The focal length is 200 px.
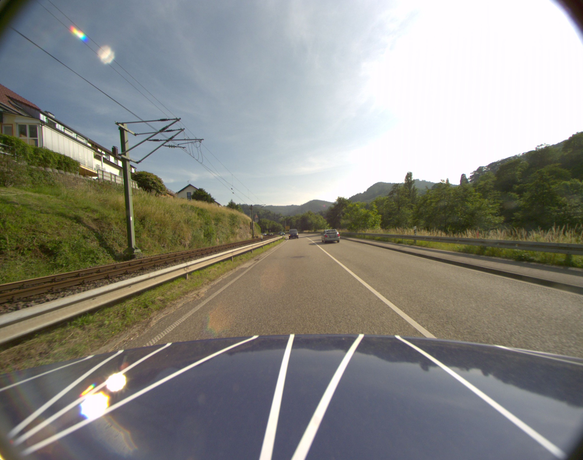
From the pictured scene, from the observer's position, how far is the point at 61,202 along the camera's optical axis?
11701 mm

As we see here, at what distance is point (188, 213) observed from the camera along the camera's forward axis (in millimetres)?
20752

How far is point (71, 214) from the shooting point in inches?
423

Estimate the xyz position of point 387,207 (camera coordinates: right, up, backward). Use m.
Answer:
(25.72, 6.63, -55.62)

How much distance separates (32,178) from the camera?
571 inches

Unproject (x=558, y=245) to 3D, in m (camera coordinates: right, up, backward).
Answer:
(8.79, -0.45, -6.77)

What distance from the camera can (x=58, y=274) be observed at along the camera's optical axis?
8051 mm

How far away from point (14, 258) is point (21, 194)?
6.07 metres

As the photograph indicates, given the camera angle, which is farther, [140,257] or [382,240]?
[382,240]

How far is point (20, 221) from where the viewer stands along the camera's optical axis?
28.6ft

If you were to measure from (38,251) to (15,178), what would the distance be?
6.99 metres

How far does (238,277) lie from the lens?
7880 mm

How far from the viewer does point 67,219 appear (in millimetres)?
10314

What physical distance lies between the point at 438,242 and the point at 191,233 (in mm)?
19019

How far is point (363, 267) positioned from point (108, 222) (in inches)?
551

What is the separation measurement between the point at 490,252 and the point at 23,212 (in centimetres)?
1977

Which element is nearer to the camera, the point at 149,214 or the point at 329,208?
the point at 149,214

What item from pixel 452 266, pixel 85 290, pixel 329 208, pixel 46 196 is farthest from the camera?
pixel 329 208

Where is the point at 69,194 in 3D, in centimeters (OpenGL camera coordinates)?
(-1497, 255, -1374)

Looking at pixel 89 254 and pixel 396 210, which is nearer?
pixel 89 254

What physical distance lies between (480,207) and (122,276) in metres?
39.1

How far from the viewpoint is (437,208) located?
33865mm

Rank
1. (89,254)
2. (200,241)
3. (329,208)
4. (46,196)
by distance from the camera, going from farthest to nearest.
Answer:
(329,208) > (200,241) > (46,196) > (89,254)
